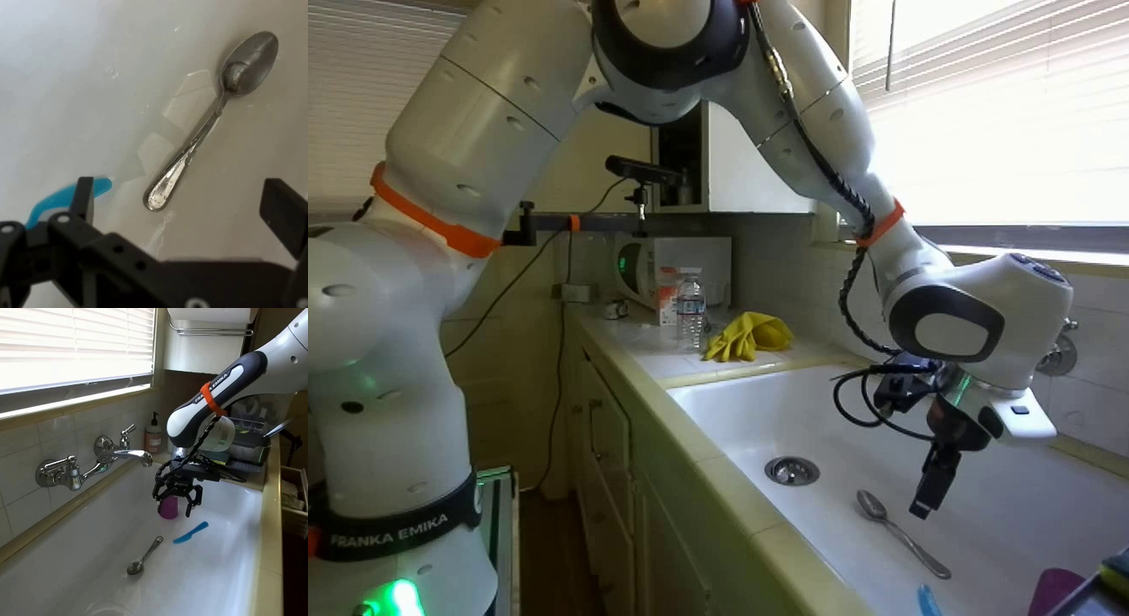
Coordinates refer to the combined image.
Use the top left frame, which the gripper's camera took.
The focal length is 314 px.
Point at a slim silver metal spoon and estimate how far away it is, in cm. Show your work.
Pixel: (204, 130)
Edge pixels: (142, 200), (272, 33)
Size in pixels = √((272 - 142)² + (200 - 33)²) = 212 px
Physical size ≈ 19.2 cm
Distance = focal length × physical size / size in pixels = 314 × 19.2 / 212 = 28.4 cm
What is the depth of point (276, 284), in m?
0.09
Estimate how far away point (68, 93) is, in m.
0.28
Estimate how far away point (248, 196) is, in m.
0.32
